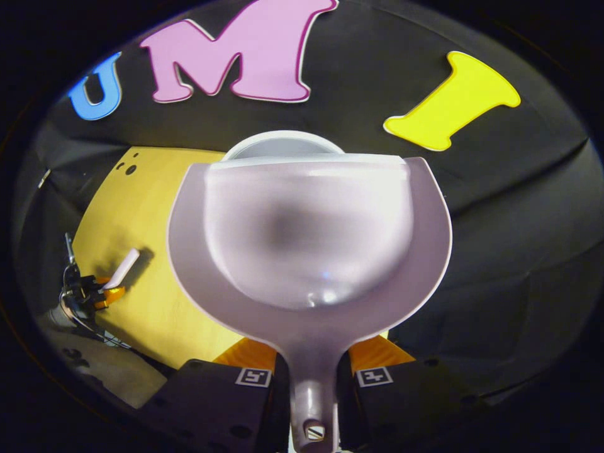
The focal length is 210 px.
The estimated depth of the spot at pixel (372, 238) from the camera is 15.7cm.
The camera is separated from the spot at pixel (412, 127) by 29.8cm.
Of the spot at pixel (305, 148) and the spot at pixel (394, 197), the more distant from the viewpoint is the spot at pixel (305, 148).
Depth-wise, of the spot at pixel (461, 341) and the spot at pixel (193, 197), the nearer is the spot at pixel (193, 197).
The estimated depth of the spot at pixel (355, 297) from the camera is 14.4cm.
